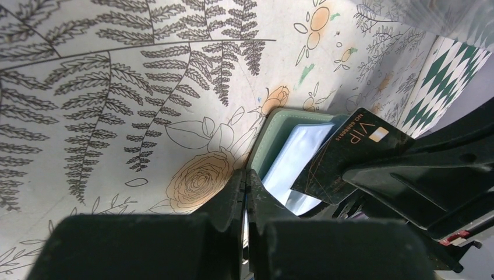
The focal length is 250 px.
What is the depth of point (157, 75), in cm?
8.3
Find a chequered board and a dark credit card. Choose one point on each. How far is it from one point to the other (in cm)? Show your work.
Chequered board: pixel (455, 60), depth ≈ 33.0 cm
Dark credit card: pixel (366, 140), depth ≈ 17.9 cm
Difference across the image ≈ 22.0 cm
Depth difference = 33.0 - 17.9 = 15.1 cm
Distance = √(difference across the image² + depth difference²) = √(22.0² + 15.1²) = 26.7 cm
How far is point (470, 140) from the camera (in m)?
0.17
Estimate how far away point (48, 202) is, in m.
0.08
